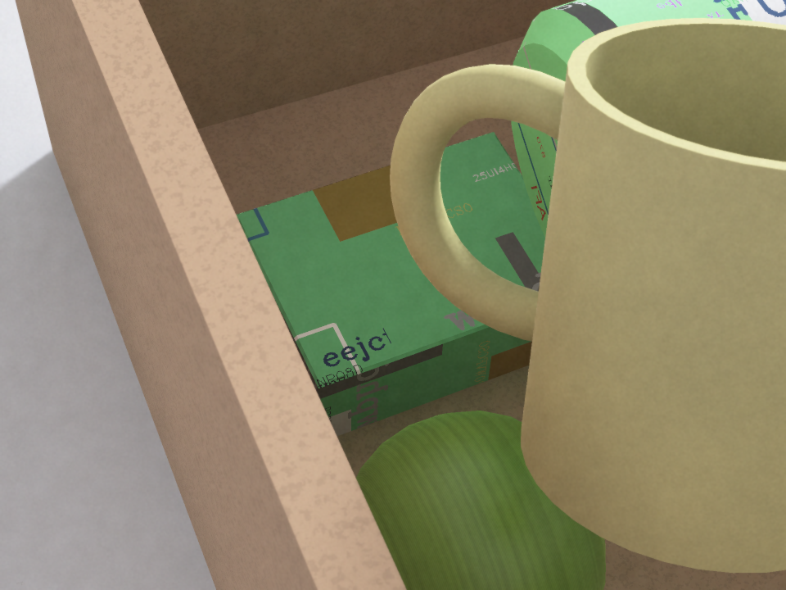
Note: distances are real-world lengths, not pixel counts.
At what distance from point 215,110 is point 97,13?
0.205 meters

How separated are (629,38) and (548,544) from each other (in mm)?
119

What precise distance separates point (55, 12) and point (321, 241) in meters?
0.123

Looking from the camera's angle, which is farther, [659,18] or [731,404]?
[659,18]

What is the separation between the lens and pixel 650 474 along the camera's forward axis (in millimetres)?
244

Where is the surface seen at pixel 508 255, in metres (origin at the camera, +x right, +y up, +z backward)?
(0.033, 0.011, -0.409)

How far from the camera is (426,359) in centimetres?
39.4

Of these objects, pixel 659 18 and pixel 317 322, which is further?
pixel 317 322

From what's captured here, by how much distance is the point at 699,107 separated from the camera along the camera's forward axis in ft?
0.907

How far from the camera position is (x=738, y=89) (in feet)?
0.901

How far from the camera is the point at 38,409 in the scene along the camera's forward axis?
0.413 meters

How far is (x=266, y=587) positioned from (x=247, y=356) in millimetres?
59

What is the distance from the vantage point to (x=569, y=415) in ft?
0.829

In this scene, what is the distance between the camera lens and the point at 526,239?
41.2 centimetres

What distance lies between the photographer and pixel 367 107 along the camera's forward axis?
482 mm

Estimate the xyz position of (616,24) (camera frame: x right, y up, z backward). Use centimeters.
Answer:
(4.7, 5.7, -30.1)

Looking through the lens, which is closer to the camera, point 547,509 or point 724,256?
point 724,256

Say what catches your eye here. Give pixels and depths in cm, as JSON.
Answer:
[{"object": "mug", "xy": [639, 280], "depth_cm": 23.0}]
